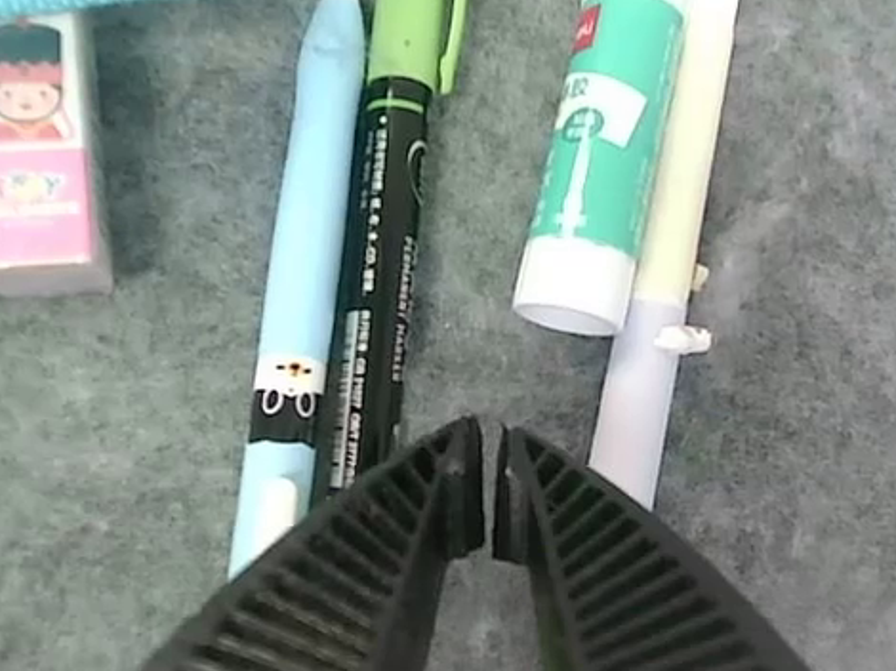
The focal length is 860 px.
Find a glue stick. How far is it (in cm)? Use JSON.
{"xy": [603, 113], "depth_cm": 15.0}
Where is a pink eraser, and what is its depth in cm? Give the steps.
Position in the image: (29, 149)
Edges: (13, 23), (39, 294)
Apparent size = √((39 - 13)² + (294 - 23)²) = 272 px
Physical size ≈ 3.9 cm
Distance from the camera = focal length × physical size / apparent size = 860 × 3.9 / 272 = 12.3 cm
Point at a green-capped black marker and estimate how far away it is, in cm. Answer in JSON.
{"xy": [395, 178], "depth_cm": 14.5}
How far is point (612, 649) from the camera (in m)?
0.089
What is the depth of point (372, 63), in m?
0.149
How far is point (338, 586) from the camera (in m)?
0.096
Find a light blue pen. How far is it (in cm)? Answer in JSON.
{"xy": [298, 254], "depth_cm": 13.8}
